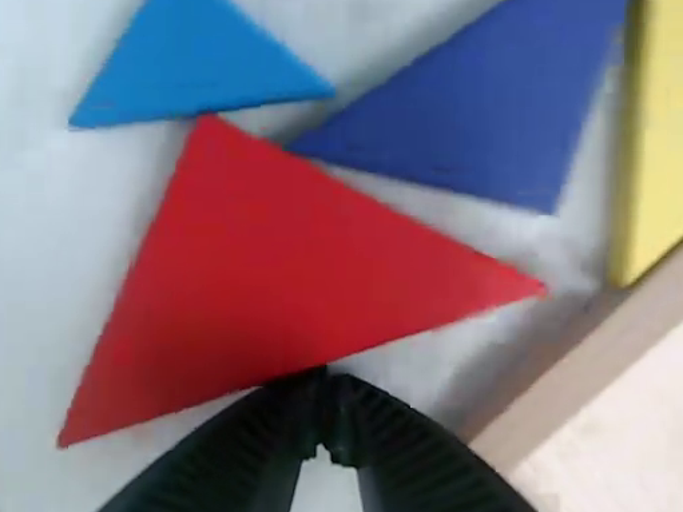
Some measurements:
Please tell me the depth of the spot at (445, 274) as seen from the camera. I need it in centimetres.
Estimated at 11.9 centimeters.
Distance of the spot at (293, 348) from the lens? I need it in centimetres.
Roughly 12.4 centimeters from the viewpoint.
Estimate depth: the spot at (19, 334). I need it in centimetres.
Somewhere near 13.1 centimeters.
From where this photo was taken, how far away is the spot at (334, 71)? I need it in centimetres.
About 11.7 centimeters from the camera.
